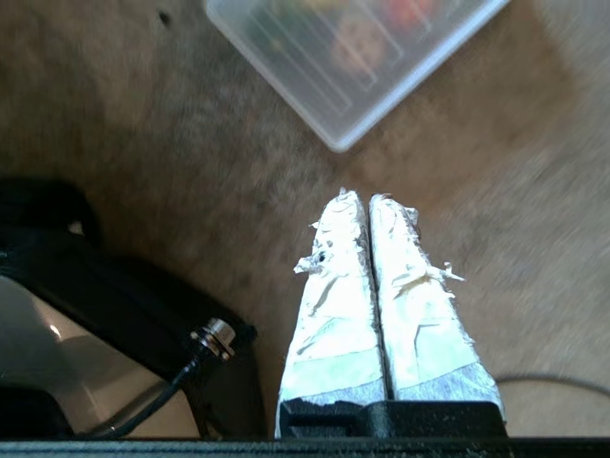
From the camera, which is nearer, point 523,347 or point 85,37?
point 85,37

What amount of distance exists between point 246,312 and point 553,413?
0.481 meters

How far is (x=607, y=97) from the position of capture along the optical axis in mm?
426

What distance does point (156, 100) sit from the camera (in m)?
0.465

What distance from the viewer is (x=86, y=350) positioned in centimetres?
28.9

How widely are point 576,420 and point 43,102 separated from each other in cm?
83.4

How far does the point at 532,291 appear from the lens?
51.3cm

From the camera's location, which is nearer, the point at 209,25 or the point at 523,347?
the point at 209,25

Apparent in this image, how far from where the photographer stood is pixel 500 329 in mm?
538

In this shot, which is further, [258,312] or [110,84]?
[258,312]

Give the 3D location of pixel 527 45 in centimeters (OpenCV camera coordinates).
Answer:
(23.5, -19.3, 41.5)

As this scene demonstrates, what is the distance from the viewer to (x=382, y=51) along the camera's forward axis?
0.376 metres

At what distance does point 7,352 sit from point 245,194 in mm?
273

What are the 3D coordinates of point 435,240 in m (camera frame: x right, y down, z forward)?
(0.161, 0.015, 0.496)

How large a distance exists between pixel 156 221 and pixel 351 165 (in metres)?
0.248

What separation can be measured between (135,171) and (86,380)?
0.266 metres

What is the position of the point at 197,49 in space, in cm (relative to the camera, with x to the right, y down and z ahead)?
(-11.4, -19.1, 44.3)

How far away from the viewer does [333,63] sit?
38.2 centimetres

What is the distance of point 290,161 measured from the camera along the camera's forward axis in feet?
1.563

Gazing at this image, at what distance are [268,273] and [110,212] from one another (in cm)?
20.7

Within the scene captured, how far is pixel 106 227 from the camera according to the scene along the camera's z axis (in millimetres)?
524
